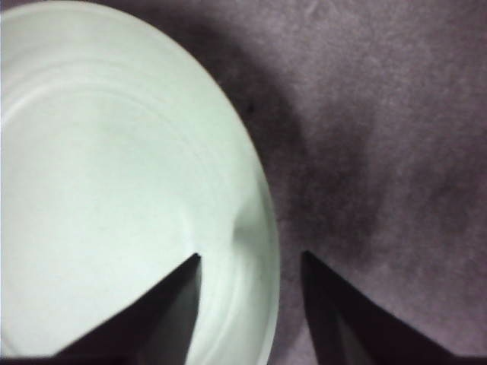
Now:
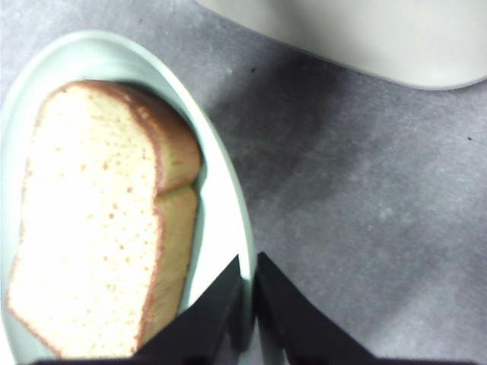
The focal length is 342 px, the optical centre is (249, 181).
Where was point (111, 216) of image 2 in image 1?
out of view
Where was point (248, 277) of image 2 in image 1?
moved
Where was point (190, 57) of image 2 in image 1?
out of view
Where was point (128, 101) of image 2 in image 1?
out of view
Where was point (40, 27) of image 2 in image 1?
out of view
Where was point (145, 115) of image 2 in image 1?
out of view
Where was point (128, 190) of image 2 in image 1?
out of view
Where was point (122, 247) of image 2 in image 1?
out of view
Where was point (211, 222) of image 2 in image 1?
out of view
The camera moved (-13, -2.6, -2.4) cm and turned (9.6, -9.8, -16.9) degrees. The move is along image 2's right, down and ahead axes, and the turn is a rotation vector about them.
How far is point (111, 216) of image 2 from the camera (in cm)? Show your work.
Same point in image 1: out of view, so can't triangulate
Depth ≈ 14.0 cm
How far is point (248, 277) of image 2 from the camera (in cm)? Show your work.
Same point in image 1: it moved, so can't triangulate
Depth ≈ 10.2 cm
